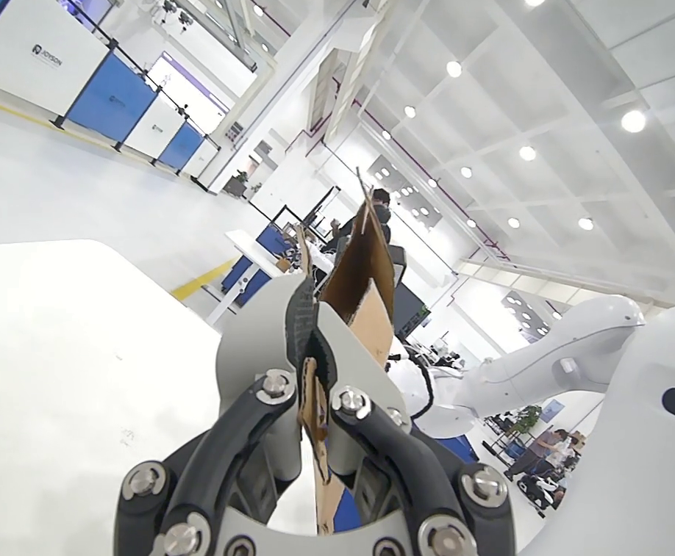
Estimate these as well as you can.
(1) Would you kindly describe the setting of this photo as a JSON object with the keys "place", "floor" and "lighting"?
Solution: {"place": "large indoor hall with a high white ceiling", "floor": "pale with yellow line markings", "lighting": "bright, with round ceiling lights"}
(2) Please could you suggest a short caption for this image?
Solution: Robot gripper holding cardboard
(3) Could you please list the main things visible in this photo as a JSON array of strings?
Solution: ["robot gripper", "brown cardboard", "white robot arm", "white tabletop", "blue and white barrier panels", "ceiling lights", "people", "green plant"]
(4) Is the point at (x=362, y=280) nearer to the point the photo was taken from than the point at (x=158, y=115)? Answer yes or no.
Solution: Yes
